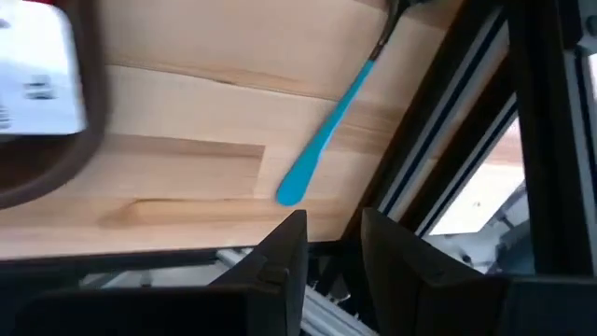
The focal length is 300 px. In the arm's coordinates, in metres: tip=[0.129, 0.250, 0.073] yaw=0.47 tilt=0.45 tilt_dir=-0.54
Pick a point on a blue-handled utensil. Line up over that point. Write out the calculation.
Blue-handled utensil: at (321, 140)
Going straight down, the gripper lands at: (282, 98)
Gap right in the picture: about 0.023 m
Gap up in the picture: about -0.035 m
Picture right, in the arm's axes = (cos(yaw), sin(yaw)) = (cos(0.47), sin(0.47)) = (0.892, 0.453)
Picture up, in the arm's axes = (-sin(yaw), cos(yaw)) = (-0.453, 0.892)
Move = gap right * picture right + gap up * picture up = 0.023 * (0.892, 0.453) + (-0.035) * (-0.453, 0.892) = (0.036, -0.021) m
Goal = tip + move = (0.129, 0.250) + (0.036, -0.021) = (0.165, 0.229) m
Distance to move = sqrt(0.036^2 + (-0.021)^2) = 0.042 m
Lined up already (within 0.02 m)? 0.042 >= 0.02, so no
